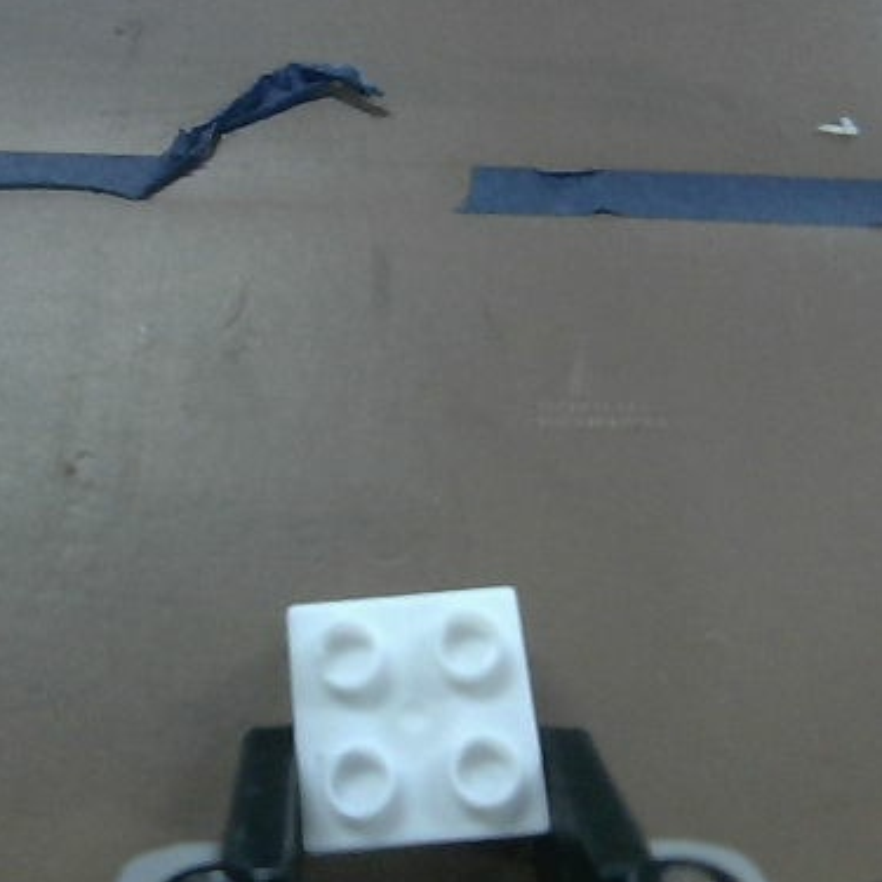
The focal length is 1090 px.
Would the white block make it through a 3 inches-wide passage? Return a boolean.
true
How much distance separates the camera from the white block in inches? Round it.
approximately 6 inches
